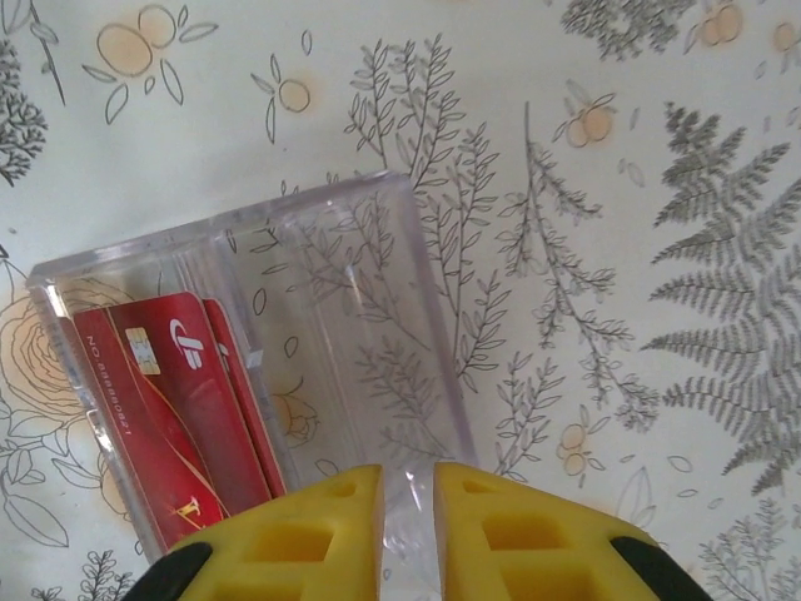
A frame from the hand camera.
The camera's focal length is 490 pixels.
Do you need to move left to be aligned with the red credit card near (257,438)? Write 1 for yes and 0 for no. 1
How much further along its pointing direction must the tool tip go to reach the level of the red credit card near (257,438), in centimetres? 0.8 centimetres.
